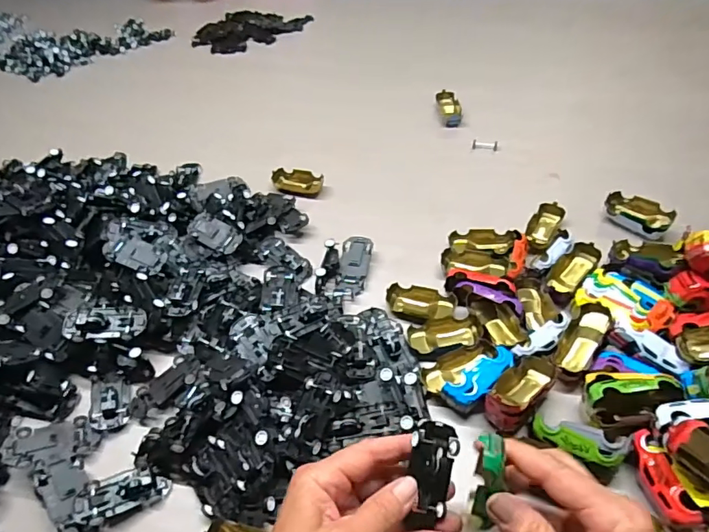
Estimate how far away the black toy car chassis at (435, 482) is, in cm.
30.9
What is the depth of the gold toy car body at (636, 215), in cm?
50.5
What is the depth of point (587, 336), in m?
0.39
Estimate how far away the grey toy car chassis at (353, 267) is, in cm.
49.0
